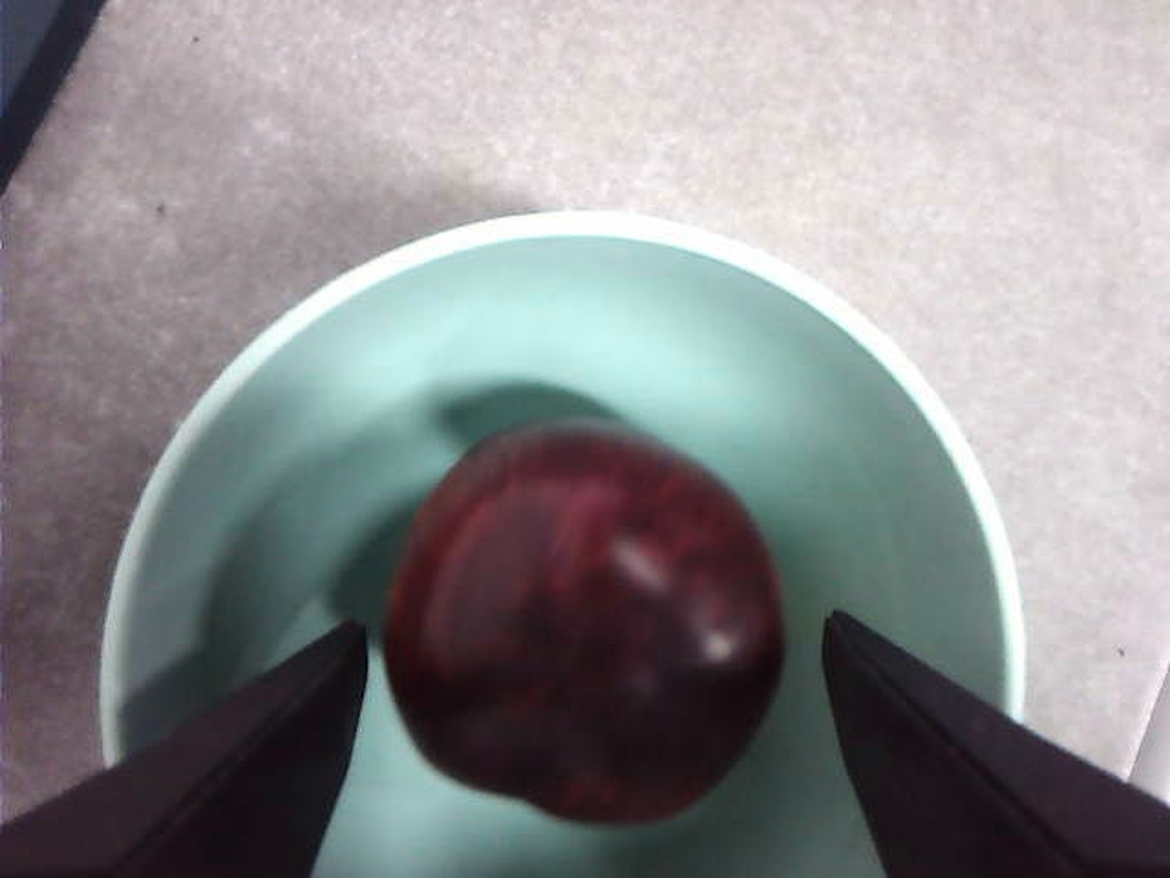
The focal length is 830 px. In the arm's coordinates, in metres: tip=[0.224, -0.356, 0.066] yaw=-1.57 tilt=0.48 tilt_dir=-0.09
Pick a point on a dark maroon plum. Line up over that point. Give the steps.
Dark maroon plum: at (585, 551)
Spot straight below the gripper: (605, 640)
Gap right in the image ≈ -0.003 m
Gap up in the image ≈ 0.013 m
Image right, in the arm's axes = (cos(yaw), sin(yaw)) = (cos(-1.57), sin(-1.57)) = (0.001, -1.000)
Image up, in the arm's axes = (-sin(yaw), cos(yaw)) = (1.000, 0.001)
Move = gap right * image right + gap up * image up = -0.003 * (0.001, -1.000) + 0.013 * (1.000, 0.001) = (0.013, 0.003) m
New position = tip + move = (0.224, -0.356) + (0.013, 0.003) = (0.237, -0.353) m
Distance to move = sqrt(0.013^2 + 0.003^2) = 0.013 m
Already lined up (within 0.02 m)? 0.013 < 0.02, so yes
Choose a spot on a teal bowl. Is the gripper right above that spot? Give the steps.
Teal bowl: at (549, 229)
Spot straight below the gripper: (605, 640)
Gap right in the image ≈ -0.008 m
Gap up in the image ≈ 0.056 m
Image right, in the arm's axes = (cos(yaw), sin(yaw)) = (cos(-1.57), sin(-1.57)) = (0.001, -1.000)
Image up, in the arm's axes = (-sin(yaw), cos(yaw)) = (1.000, 0.001)
Move = gap right * image right + gap up * image up = -0.008 * (0.001, -1.000) + 0.056 * (1.000, 0.001) = (0.056, 0.008) m
New position = tip + move = (0.224, -0.356) + (0.056, 0.008) = (0.280, -0.348) m
Distance to move = sqrt(0.056^2 + 0.008^2) = 0.057 m
Lined up (within 0.02 m)? 0.057 >= 0.02, so no
